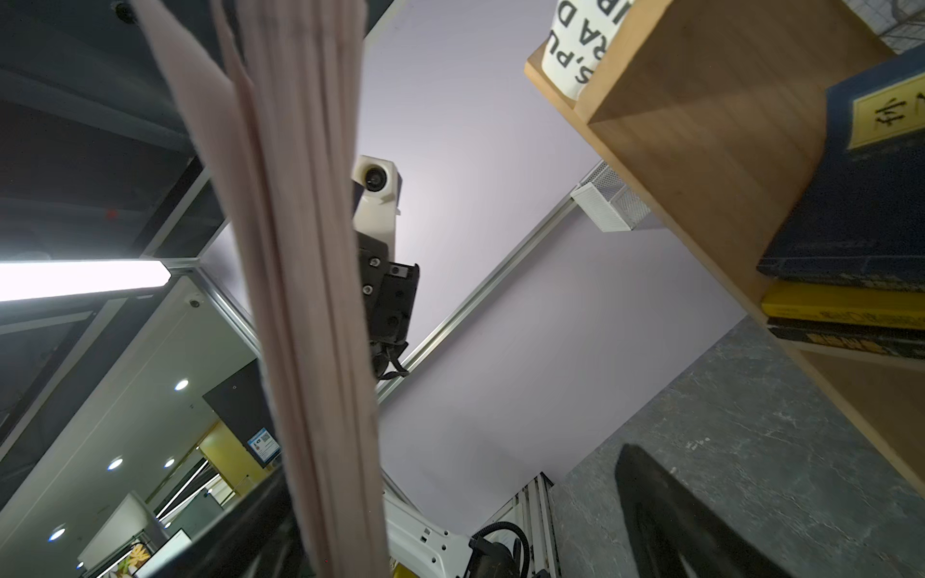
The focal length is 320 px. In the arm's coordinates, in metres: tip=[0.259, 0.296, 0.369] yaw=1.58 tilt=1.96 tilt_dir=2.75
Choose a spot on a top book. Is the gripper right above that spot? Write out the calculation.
Top book: pixel (849, 237)
Where the gripper would land: below the image
Error right in the image ≈ 0.212 m
Error up in the image ≈ 0.080 m
Image right, in the arm's axes = (cos(yaw), sin(yaw)) = (cos(1.58), sin(1.58)) = (-0.009, 1.000)
Image up, in the arm's axes = (-sin(yaw), cos(yaw)) = (-1.000, -0.009)
Move = error right * image right + error up * image up = 0.212 * (-0.009, 1.000) + 0.080 * (-1.000, -0.009) = (-0.082, 0.211) m
New position = tip + move = (0.259, 0.296) + (-0.082, 0.211) = (0.177, 0.507) m
Length of the move = sqrt((-0.082)^2 + 0.211^2) = 0.226 m
Lined up (within 0.02 m)? 0.226 >= 0.02, so no
